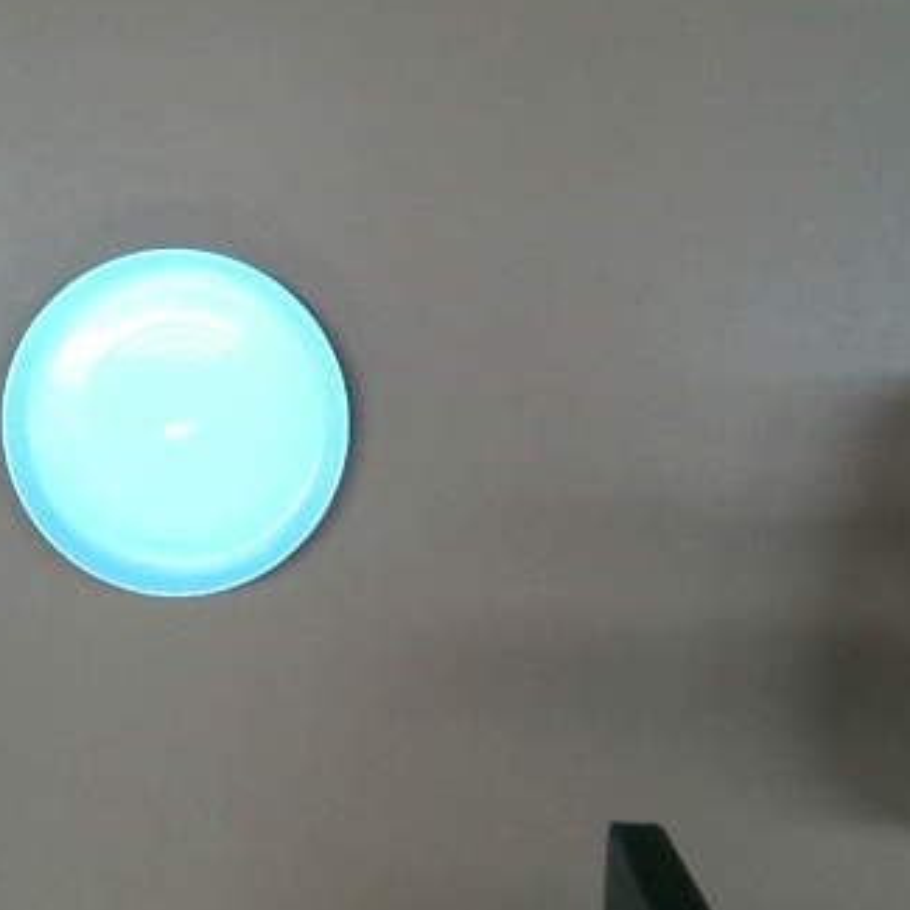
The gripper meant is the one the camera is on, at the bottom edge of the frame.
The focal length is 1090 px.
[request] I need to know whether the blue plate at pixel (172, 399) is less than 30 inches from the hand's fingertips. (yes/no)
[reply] yes
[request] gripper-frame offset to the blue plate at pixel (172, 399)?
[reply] left 3.5 inches, then up 2.6 inches, then forward 17.1 inches
